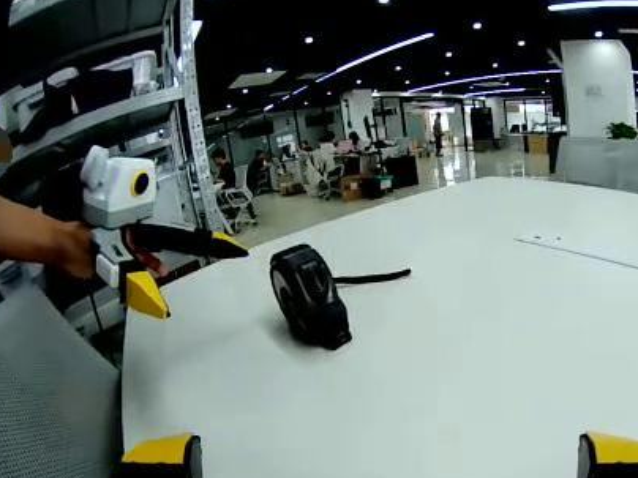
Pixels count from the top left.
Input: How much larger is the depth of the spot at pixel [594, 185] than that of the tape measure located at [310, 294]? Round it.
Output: 57 cm.
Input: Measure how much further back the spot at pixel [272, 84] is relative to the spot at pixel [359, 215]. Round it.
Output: 508 cm.
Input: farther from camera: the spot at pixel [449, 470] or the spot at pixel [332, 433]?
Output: The spot at pixel [332, 433].
